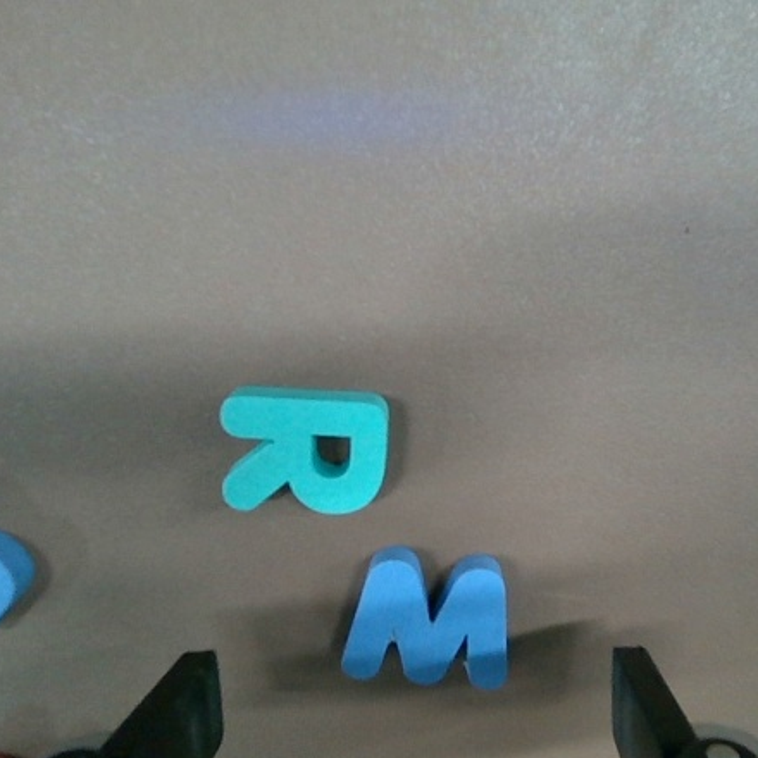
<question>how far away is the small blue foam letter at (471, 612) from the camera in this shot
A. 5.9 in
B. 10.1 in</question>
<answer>A</answer>
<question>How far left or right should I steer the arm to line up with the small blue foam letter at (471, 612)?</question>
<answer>Right by 0.5 in.</answer>
